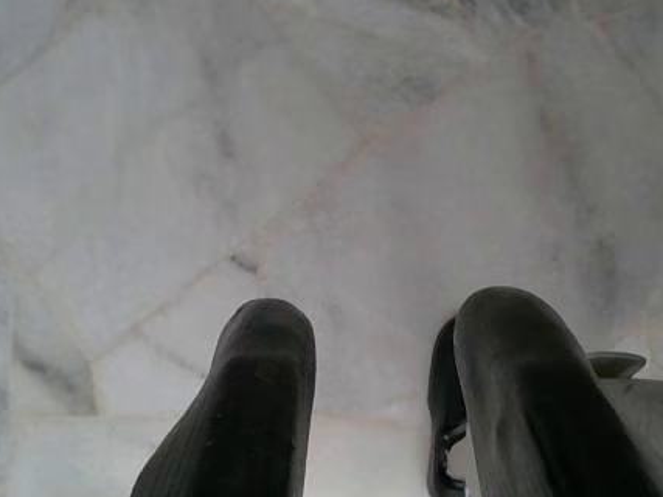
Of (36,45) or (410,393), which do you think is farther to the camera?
(36,45)

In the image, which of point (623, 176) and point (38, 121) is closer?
point (623, 176)

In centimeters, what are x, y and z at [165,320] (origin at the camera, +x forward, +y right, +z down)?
(66.2, -17.3, 7.6)

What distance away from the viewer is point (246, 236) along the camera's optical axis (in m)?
0.660

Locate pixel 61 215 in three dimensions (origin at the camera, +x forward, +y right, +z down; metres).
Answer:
(0.686, -0.289, -0.035)

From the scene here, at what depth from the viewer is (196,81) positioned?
0.679 meters

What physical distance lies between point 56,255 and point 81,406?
0.163 m

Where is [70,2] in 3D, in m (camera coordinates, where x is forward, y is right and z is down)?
(0.704, -0.282, -0.266)

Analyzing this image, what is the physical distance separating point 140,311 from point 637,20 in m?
0.586

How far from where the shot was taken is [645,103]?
628 mm

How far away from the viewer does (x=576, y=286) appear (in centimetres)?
62.1

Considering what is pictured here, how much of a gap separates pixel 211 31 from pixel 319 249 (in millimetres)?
257

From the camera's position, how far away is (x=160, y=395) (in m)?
0.656

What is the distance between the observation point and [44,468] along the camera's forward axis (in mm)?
665

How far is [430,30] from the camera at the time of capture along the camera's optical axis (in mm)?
655

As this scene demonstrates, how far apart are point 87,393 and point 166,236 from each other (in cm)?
18.6

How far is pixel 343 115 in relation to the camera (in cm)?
65.8

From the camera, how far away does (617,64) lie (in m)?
0.633

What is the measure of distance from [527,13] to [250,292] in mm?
400

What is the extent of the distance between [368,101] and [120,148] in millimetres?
268
